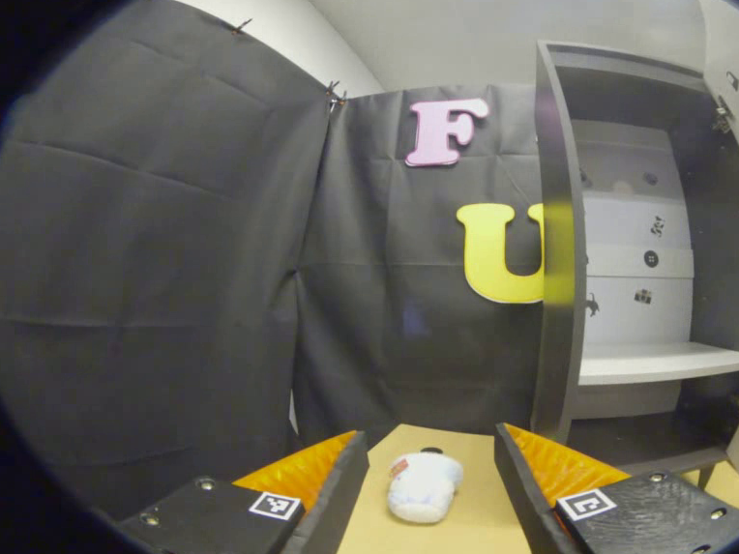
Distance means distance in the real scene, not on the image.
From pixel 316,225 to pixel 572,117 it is 0.974 m.
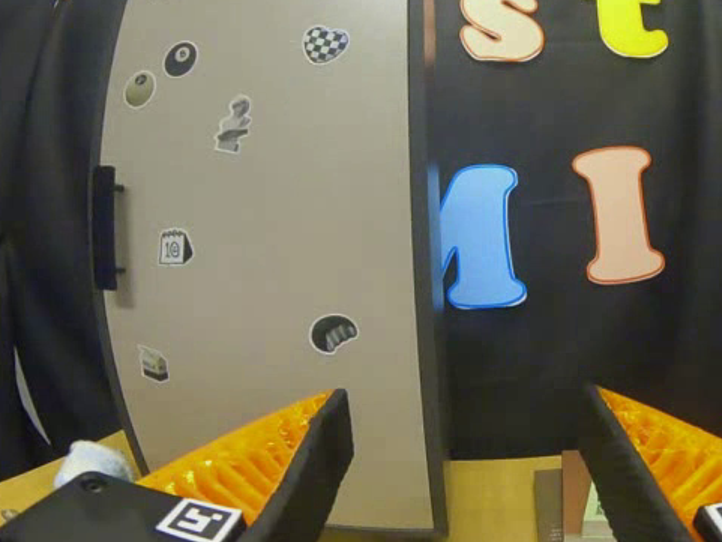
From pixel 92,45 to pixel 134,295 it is 0.950 m.
